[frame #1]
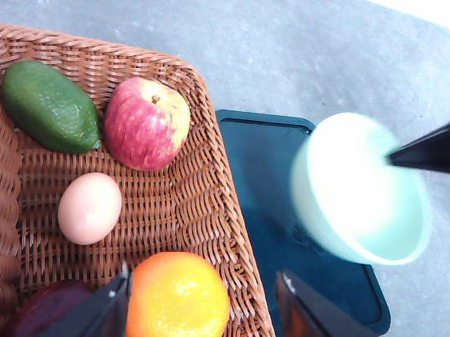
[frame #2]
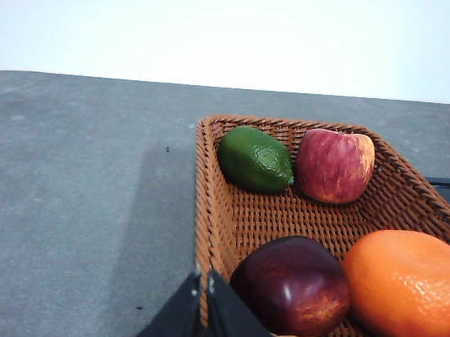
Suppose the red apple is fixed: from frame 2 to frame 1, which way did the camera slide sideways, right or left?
right

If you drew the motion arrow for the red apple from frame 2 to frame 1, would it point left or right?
left

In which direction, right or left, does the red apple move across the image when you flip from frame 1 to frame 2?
right

